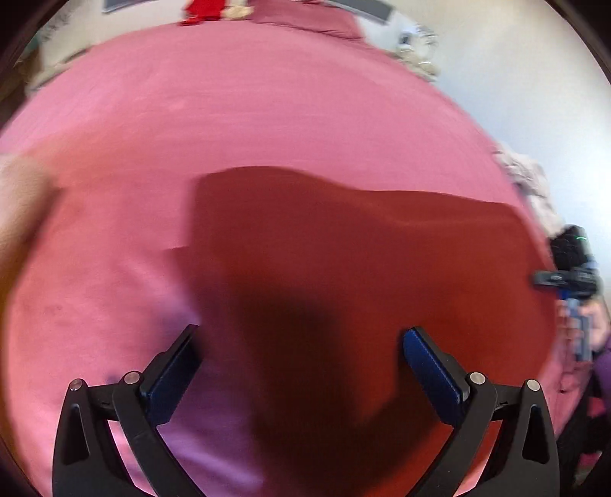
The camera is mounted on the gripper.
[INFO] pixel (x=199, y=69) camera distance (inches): 8.9
